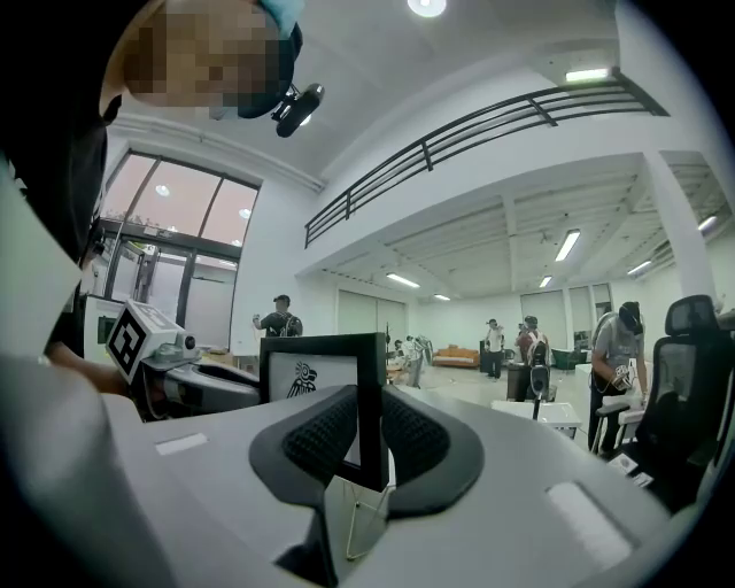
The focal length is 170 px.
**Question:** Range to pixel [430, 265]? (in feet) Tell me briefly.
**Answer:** Roughly 12.5 ft.

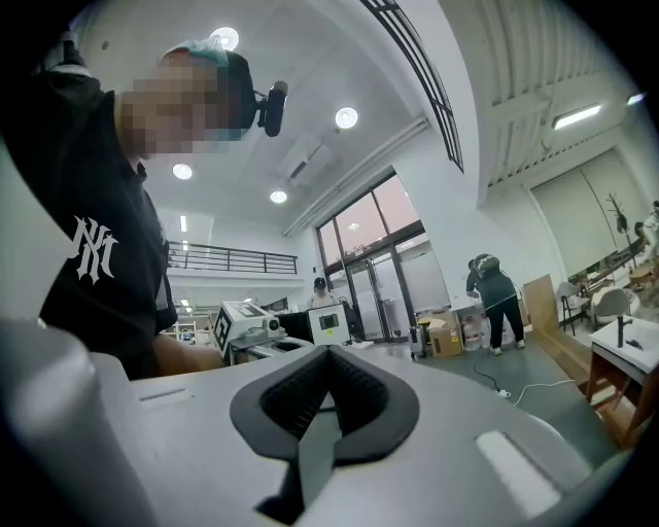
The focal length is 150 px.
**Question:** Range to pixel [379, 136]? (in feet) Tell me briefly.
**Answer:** Roughly 11.5 ft.

